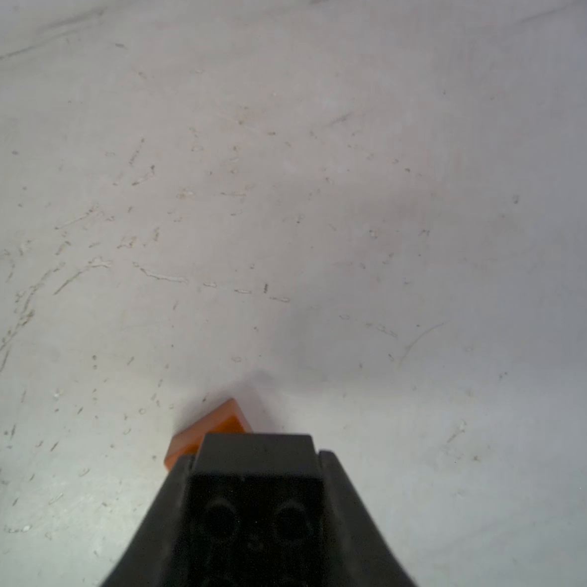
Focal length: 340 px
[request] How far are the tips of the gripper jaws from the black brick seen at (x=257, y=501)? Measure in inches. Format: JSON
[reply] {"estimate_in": 0.7}
